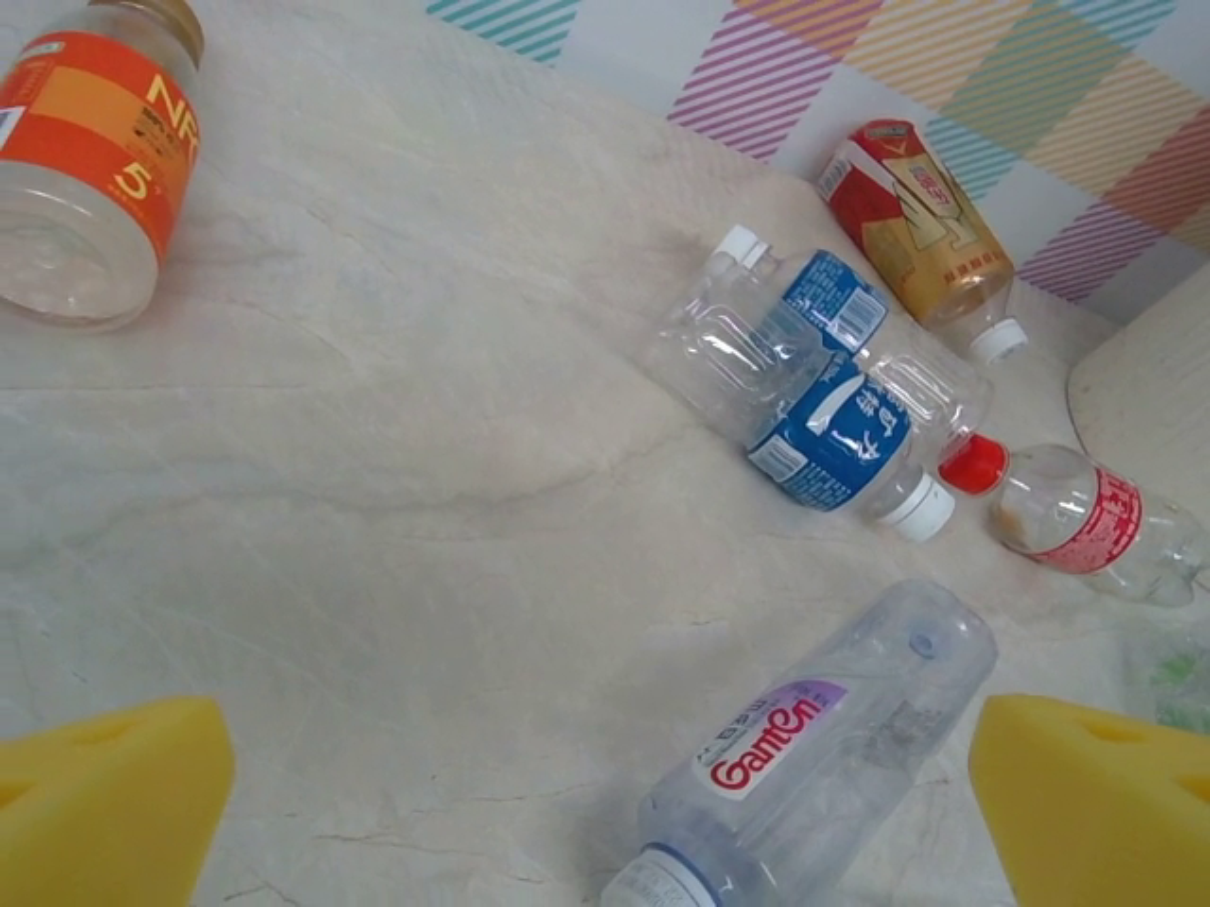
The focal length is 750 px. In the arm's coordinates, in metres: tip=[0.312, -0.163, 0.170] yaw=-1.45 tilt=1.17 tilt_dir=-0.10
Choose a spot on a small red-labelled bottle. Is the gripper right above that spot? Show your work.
Small red-labelled bottle: at (1078, 520)
Spot straight below the gripper: (347, 892)
Error right in the picture ≈ 0.321 m
Error up in the picture ≈ 0.174 m
Picture right, in the arm's axes = (cos(yaw), sin(yaw)) = (cos(-1.45), sin(-1.45)) = (0.121, -0.993)
Picture up, in the arm's axes = (-sin(yaw), cos(yaw)) = (0.993, 0.121)
Move = error right · picture right + error up · picture up = 0.321 · (0.121, -0.993) + 0.174 · (0.993, 0.121) = (0.212, -0.298) m
Target = tip + move = (0.312, -0.163) + (0.212, -0.298) = (0.524, -0.461) m
Length of the move = √(0.212² + (-0.298)²) = 0.366 m
Lined up (within 0.02 m)? 0.366 ≥ 0.02, so no
